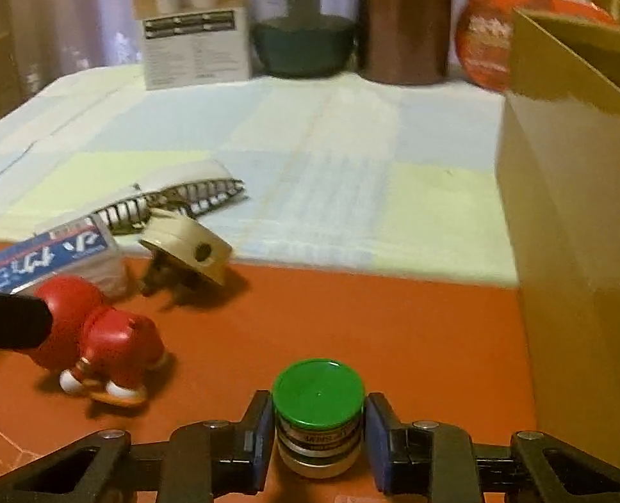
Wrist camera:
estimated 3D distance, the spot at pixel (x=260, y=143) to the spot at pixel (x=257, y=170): 5.0 centimeters
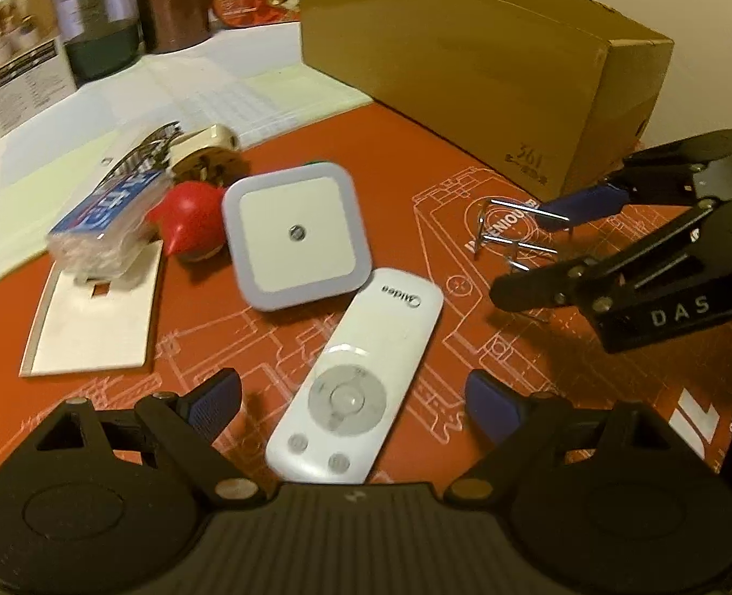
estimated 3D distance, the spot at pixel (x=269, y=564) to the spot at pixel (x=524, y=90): 28.1 centimeters
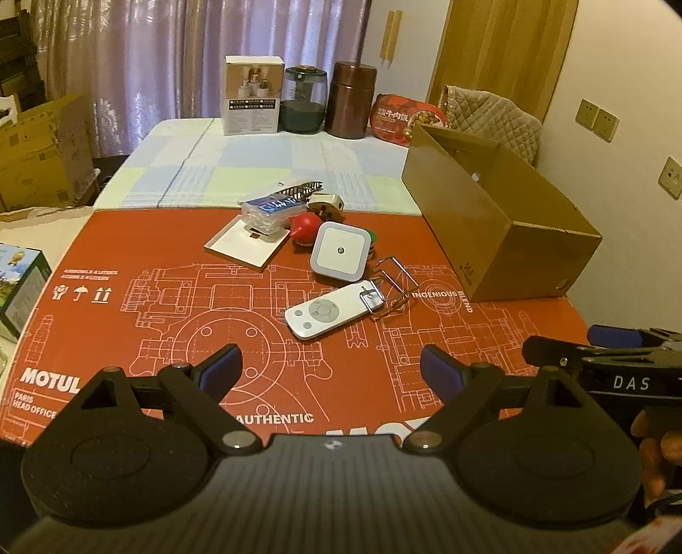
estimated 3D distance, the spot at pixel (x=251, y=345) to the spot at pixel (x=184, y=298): 10.4 centimeters
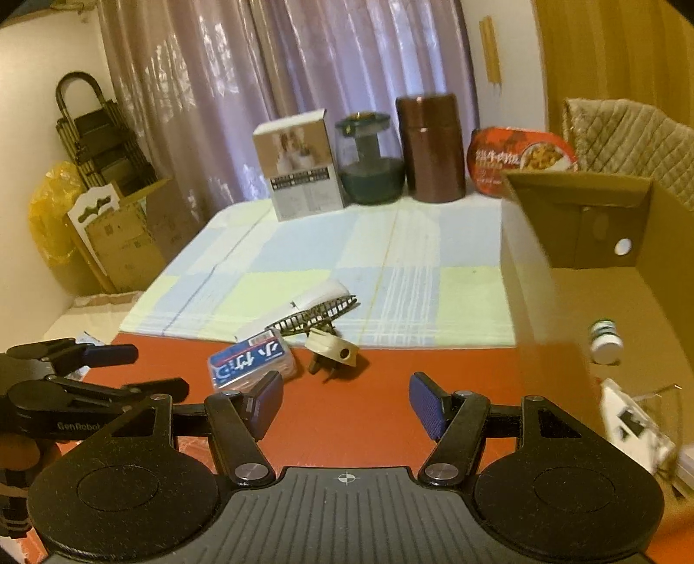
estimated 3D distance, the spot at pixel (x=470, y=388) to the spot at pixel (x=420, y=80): 132.4 centimeters
